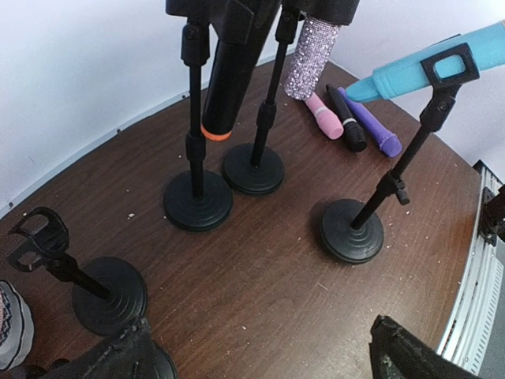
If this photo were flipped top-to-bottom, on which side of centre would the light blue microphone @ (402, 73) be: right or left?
right
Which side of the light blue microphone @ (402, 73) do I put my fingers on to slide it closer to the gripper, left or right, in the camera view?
right
